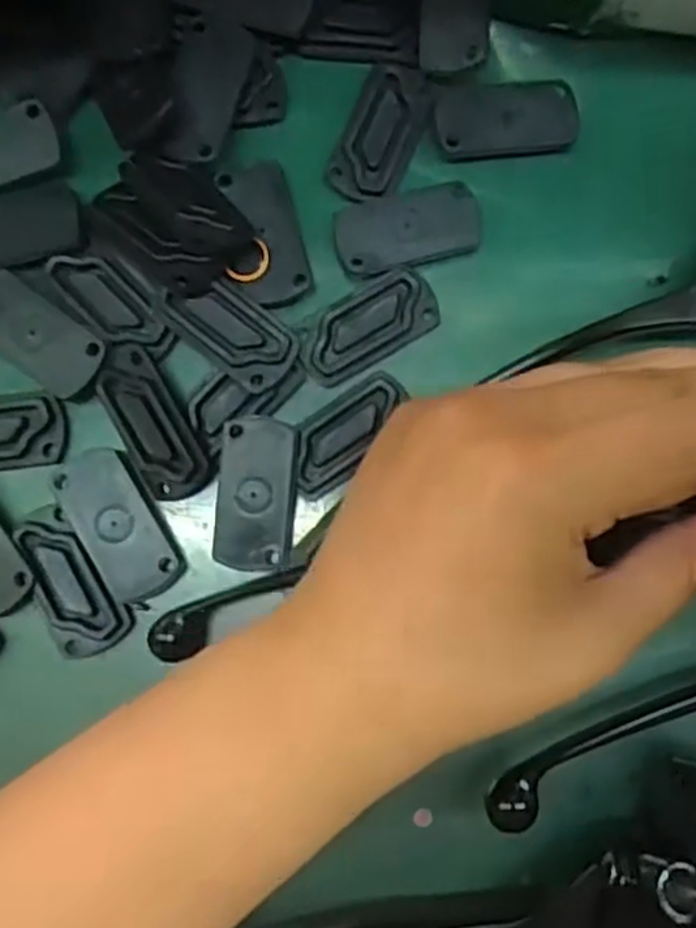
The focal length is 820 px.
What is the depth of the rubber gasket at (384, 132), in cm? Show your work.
Endpoints: (411, 69), (351, 200)
True size ~ 4.8 cm
Size in the image = sqrt((411 - 351)**2 + (200 - 69)**2) = 144 px
Depth = focal length * true size / size in the image = 820 * 4.8 / 144 = 27.3 cm
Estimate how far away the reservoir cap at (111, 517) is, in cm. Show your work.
Endpoints: (77, 455), (161, 593)
True size ~ 5.1 cm
Size in the image = sqrt((161 - 77)**2 + (593 - 455)**2) = 162 px
Depth = focal length * true size / size in the image = 820 * 5.1 / 162 = 25.8 cm
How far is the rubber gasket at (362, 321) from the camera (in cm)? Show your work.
Endpoints: (304, 365), (431, 288)
True size ~ 4.9 cm
Size in the image = sqrt((431 - 304)**2 + (365 - 288)**2) = 149 px
Depth = focal length * true size / size in the image = 820 * 4.9 / 149 = 27.0 cm
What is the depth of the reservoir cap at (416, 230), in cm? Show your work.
Endpoints: (336, 246), (481, 211)
True size ~ 4.9 cm
Size in the image = sqrt((481 - 336)**2 + (246 - 211)**2) = 149 px
Depth = focal length * true size / size in the image = 820 * 4.9 / 149 = 27.0 cm
